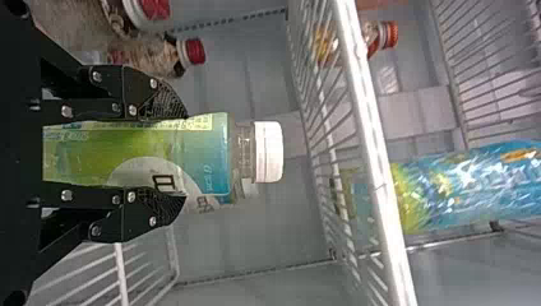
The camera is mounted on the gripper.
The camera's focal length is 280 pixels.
Q1. Checking: how far is the spot at (x=66, y=194) from my camera right now?
A. 4.0 cm
B. 6.4 cm
C. 10.3 cm
A1. C

Q2. Estimate the distance from the camera to the spot at (x=374, y=124).
A. 9.3 cm
B. 17.9 cm
C. 4.8 cm
D. 2.5 cm
A2. B

Q3. please estimate depth for the spot at (x=40, y=128)
A. 8.5 cm
B. 17.2 cm
A3. A

Q4. Find the distance between the spot at (x=184, y=231) and the camera.
A. 103.6 cm
B. 51.6 cm
C. 73.1 cm
D. 146.8 cm
A4. B

Q5. Taking the spot at (x=195, y=119) as the closer one, how much farther is the spot at (x=101, y=40)?
A. 6.5 cm
B. 4.3 cm
C. 14.7 cm
D. 9.8 cm
A5. D

Q6. What distance is the spot at (x=245, y=190) from the camera at?
A. 36.0 cm
B. 17.2 cm
A6. A

